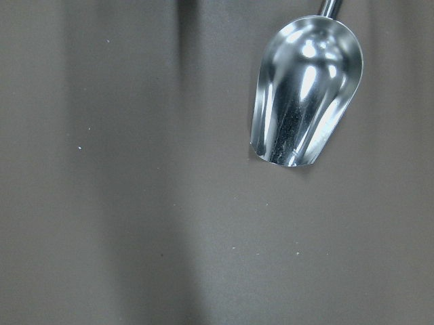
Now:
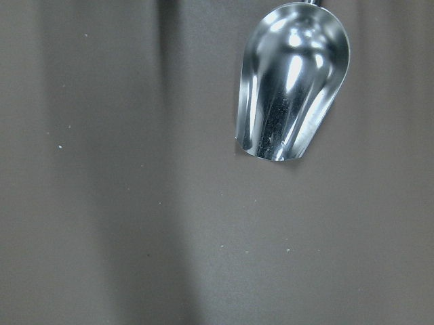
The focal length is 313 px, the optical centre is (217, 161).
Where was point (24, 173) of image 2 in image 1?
[44, 172]
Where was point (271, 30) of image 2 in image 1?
[287, 41]
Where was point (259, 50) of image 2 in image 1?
[275, 60]
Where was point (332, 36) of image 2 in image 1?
[346, 49]
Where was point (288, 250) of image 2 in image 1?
[298, 253]
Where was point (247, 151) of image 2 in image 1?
[261, 156]
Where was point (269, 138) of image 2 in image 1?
[282, 144]
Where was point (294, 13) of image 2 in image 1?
[310, 26]
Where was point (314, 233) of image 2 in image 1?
[324, 238]
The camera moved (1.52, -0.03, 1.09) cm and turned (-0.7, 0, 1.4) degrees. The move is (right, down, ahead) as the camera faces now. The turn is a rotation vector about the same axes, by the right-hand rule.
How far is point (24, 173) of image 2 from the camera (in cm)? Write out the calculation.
In image 1: (44, 172)
Lens distortion: small
With the camera's turn undone = (44, 172) rotated by (0.7, 0, -1.4) degrees = (44, 172)
Disparity in x = 44 - 24 = 20 px
Pixels from centre = 44 - 217 = -173 px
Depth = (focal length * move right - pixels from centre * move ahead) / disparity = (313 * 1.52 - (-173) * 1.09) / 20 = (475.76 - (-188.57)) / 20 = 664.33 / 20 = 33.2 cm
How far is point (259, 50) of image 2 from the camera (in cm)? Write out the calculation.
In image 1: (275, 60)
Lens distortion: small
With the camera's turn undone = (275, 60) rotated by (0.7, 0, -1.4) degrees = (273, 54)
Disparity in x = 273 - 259 = 14 px
Pixels from centre = 273 - 217 = 56 px
Depth = (focal length * move right - pixels from centre * move ahead) / disparity = (313 * 1.52 - 56 * 1.09) / 14 = (475.76 - 61.04) / 14 = 414.72 / 14 = 29.6 cm
